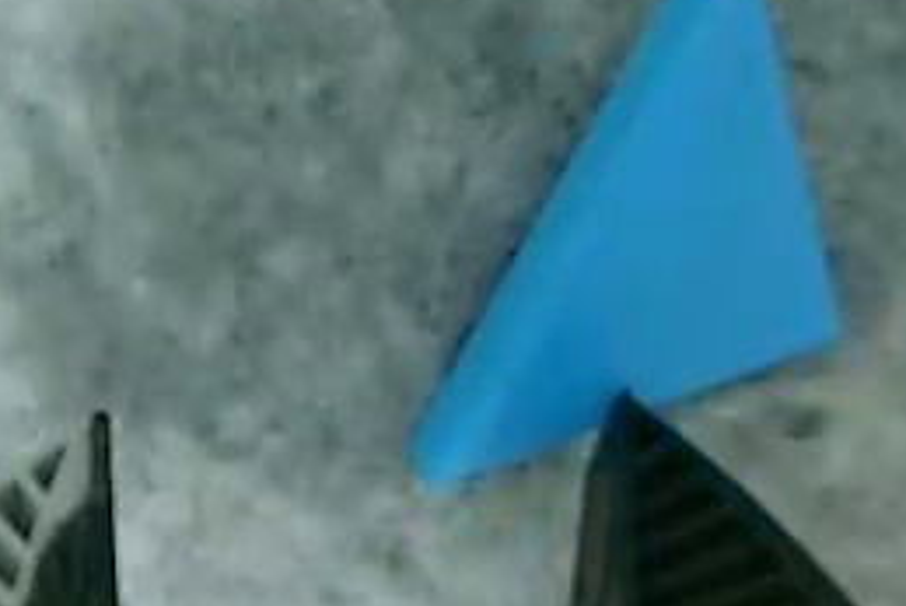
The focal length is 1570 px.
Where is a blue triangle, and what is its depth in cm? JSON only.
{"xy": [666, 274], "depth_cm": 12.0}
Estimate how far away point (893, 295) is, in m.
0.128
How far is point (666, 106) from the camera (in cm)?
11.6
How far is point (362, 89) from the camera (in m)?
0.121
